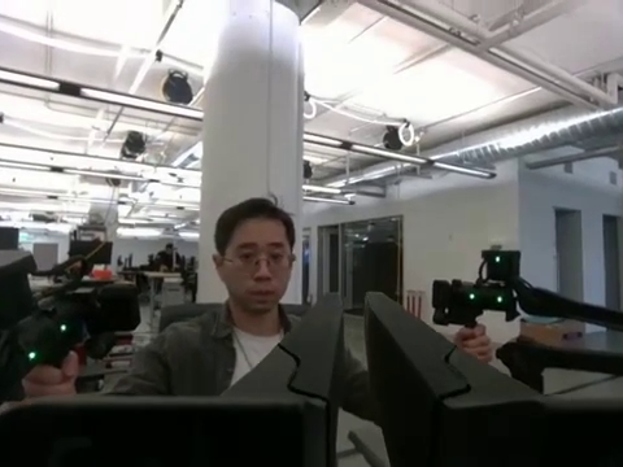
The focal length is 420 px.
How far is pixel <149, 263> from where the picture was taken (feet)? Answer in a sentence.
The camera is 18.3 feet from pixel <149, 263>.

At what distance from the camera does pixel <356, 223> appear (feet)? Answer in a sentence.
I'd estimate 19.8 feet.

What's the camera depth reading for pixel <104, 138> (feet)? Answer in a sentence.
It's roughly 17.0 feet from the lens.

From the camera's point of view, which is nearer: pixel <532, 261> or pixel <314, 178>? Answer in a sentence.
Pixel <532, 261> is closer.

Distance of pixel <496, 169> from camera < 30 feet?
yes

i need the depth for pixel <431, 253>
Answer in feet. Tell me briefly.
Looks like 18.5 feet.

